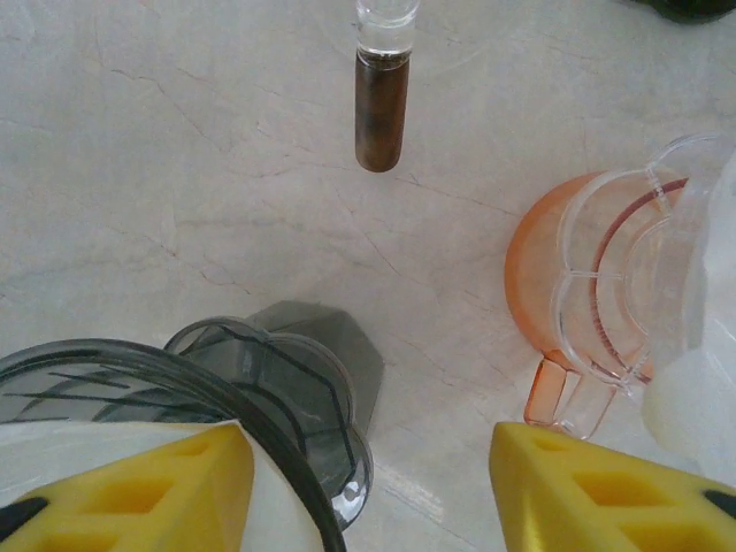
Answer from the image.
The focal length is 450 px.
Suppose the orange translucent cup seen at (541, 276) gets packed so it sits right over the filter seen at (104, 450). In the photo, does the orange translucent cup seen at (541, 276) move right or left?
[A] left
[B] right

A

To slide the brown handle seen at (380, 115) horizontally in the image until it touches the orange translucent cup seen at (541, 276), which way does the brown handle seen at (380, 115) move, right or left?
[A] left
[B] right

B

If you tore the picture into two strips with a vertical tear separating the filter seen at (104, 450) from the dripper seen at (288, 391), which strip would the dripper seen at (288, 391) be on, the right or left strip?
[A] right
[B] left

A

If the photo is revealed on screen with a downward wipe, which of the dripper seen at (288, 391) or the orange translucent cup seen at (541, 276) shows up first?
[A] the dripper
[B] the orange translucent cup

B

